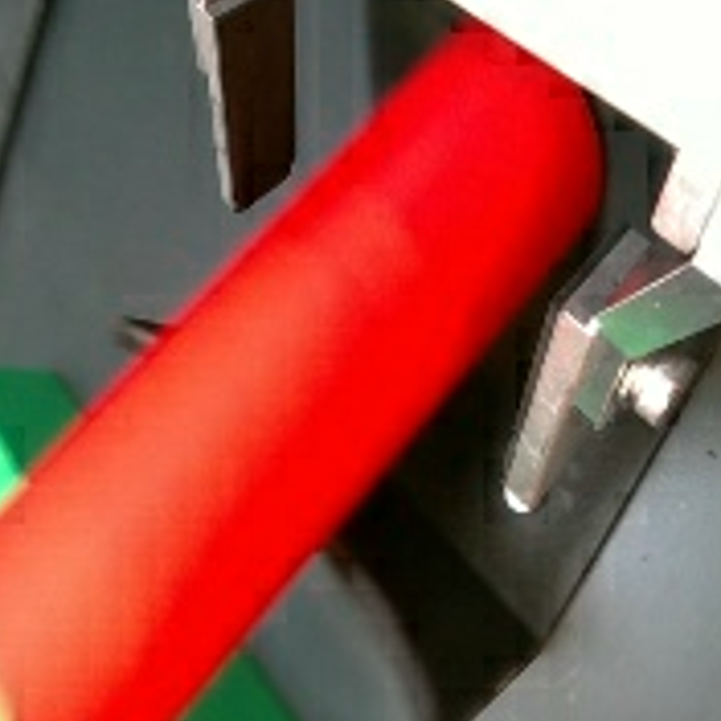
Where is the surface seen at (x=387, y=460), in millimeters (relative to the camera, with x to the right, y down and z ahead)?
(6, 17, 141)

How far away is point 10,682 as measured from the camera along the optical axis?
107 millimetres

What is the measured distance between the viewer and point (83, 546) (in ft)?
0.37

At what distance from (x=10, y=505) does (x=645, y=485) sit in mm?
156

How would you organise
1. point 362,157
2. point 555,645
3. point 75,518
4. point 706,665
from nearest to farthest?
1. point 75,518
2. point 362,157
3. point 706,665
4. point 555,645

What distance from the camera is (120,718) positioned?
11.4 cm

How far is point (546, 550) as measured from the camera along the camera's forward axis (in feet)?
0.59

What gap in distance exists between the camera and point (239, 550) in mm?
121

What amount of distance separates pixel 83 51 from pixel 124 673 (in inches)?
10.88

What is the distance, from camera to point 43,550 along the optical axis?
11.3 centimetres

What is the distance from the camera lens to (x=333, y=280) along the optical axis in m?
0.13

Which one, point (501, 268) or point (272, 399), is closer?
point (272, 399)

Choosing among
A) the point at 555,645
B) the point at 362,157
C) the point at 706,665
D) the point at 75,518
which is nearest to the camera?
the point at 75,518

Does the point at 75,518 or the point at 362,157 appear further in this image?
the point at 362,157

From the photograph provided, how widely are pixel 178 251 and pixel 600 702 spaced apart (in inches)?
8.17

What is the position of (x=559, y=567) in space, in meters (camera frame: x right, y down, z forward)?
(0.056, 0.044, 0.179)

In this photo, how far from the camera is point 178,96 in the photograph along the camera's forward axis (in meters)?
0.28

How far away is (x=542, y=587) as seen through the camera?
18.1cm

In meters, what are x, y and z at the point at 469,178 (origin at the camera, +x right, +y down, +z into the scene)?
(0.023, -0.029, 0.140)

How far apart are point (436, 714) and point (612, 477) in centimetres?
7.6

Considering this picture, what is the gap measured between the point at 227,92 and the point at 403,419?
2.58 inches

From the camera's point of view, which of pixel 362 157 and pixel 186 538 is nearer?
pixel 186 538

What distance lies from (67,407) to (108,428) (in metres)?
0.20
